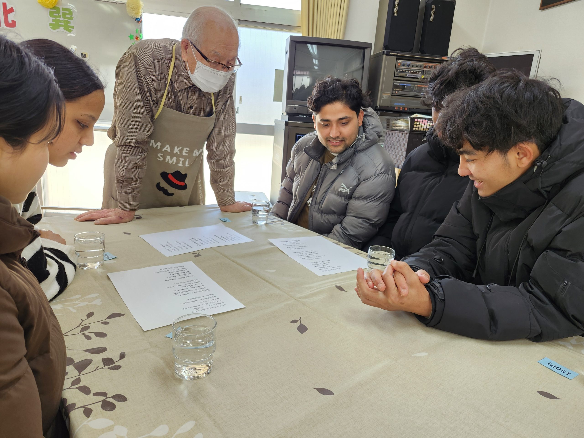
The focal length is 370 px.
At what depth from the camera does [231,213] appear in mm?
1601

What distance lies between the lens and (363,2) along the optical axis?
138 inches

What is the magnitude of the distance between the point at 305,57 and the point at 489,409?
305cm

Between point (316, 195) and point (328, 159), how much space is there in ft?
0.96

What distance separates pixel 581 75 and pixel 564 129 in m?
2.88

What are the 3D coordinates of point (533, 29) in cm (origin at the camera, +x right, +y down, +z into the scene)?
(213, -168, 331)

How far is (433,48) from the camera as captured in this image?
126 inches

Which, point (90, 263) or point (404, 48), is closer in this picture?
point (90, 263)

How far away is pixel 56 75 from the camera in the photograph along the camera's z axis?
91 cm

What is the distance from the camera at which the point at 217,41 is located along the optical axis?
1475 millimetres

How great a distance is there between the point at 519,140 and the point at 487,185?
126 mm

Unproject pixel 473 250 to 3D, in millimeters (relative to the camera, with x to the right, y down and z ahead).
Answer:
(511, 90, 1057)

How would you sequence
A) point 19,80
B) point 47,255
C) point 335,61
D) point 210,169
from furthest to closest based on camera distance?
1. point 335,61
2. point 210,169
3. point 47,255
4. point 19,80

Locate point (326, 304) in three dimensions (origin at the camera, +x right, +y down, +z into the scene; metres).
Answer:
(0.08, 0.19, 0.84)

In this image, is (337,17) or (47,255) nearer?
(47,255)

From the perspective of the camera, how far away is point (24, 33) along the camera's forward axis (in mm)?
3086

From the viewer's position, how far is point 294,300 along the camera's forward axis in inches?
33.4

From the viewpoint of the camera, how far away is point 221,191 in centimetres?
165

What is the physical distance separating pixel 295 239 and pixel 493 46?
3.58 meters

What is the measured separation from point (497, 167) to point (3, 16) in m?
3.82

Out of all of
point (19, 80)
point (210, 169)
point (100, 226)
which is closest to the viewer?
point (19, 80)

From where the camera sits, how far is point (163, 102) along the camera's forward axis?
59.7 inches

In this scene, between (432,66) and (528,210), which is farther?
(432,66)
